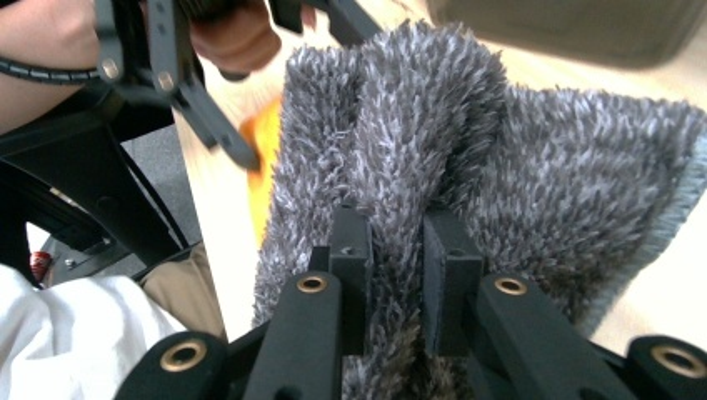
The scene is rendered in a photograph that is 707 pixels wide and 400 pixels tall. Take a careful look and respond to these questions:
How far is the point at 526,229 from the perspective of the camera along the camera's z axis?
0.274 feet

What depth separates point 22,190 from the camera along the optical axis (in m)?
1.078

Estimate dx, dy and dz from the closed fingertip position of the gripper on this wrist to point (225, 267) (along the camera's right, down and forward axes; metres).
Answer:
(-0.094, 0.039, 0.129)

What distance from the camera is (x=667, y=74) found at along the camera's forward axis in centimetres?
23.5

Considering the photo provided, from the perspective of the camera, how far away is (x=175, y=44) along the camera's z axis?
14.7cm

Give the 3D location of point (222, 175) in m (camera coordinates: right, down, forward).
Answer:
(-0.106, -0.020, 0.296)

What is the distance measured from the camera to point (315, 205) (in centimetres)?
9.2

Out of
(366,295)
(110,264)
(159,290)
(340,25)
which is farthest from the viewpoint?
(110,264)

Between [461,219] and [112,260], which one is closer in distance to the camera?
[461,219]

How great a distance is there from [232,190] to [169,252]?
31.7 centimetres

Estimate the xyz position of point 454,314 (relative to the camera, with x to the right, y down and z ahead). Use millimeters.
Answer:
(21, 23, 73)

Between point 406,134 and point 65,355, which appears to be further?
point 65,355

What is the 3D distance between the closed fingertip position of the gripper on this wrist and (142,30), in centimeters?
14.5

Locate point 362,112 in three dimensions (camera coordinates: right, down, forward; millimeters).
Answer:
(2, -20, 82)

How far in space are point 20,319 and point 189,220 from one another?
104.8cm

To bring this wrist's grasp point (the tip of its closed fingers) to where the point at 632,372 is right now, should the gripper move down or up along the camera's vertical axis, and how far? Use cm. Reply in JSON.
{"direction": "down", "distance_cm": 2.0}

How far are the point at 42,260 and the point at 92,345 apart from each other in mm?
1401

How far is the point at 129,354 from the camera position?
0.870 ft

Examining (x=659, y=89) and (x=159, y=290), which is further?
(x=159, y=290)

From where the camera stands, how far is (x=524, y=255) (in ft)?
0.280

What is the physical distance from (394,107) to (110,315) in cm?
31.9

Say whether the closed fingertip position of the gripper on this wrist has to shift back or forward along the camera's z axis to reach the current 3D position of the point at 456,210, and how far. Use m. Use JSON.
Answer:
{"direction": "back", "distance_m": 0.022}

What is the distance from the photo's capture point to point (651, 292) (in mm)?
167

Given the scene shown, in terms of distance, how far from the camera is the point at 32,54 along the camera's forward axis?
0.802 feet

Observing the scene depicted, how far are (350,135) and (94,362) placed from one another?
0.268 meters

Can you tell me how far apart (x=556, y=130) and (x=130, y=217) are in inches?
20.18

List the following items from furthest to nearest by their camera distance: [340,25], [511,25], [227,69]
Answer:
[511,25], [227,69], [340,25]
